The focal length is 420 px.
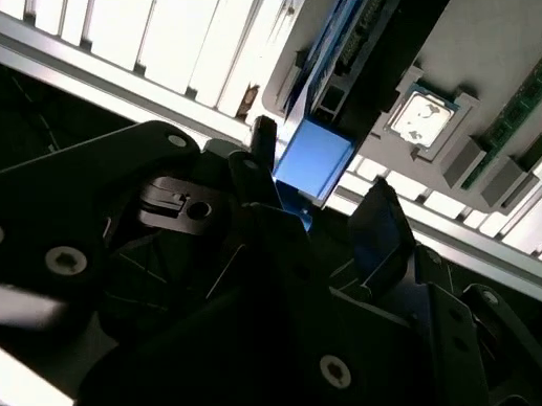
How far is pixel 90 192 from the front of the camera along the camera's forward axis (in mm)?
79

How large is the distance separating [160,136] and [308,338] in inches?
2.52

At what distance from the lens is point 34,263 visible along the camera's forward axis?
0.206 ft

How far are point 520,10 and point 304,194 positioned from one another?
0.672 feet

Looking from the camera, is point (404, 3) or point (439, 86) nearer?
point (404, 3)

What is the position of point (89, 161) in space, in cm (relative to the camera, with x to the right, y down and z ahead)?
(-3.7, -0.9, 8.6)

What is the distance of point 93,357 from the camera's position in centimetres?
6.6

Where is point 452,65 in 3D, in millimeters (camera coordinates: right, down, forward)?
(120, -91, 268)

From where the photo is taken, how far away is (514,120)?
26.5 centimetres

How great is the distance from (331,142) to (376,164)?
0.606 feet

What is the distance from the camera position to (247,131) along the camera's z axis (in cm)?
31.7

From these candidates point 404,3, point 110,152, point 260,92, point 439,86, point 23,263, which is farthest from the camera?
point 260,92

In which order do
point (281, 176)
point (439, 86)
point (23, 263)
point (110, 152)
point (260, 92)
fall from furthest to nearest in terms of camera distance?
point (260, 92)
point (439, 86)
point (281, 176)
point (110, 152)
point (23, 263)

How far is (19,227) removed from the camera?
0.218 feet

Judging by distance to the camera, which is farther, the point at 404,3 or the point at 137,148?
the point at 404,3

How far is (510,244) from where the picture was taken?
349 millimetres

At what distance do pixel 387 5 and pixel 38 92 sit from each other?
1.300 meters

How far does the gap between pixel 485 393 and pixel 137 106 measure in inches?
11.69

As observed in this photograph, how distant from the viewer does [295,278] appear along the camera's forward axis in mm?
79

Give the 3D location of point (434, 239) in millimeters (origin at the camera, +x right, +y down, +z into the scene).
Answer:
(141, 31, 352)

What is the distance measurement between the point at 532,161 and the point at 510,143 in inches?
0.77

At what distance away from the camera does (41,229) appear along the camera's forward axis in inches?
2.68

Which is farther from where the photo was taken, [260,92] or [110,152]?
[260,92]
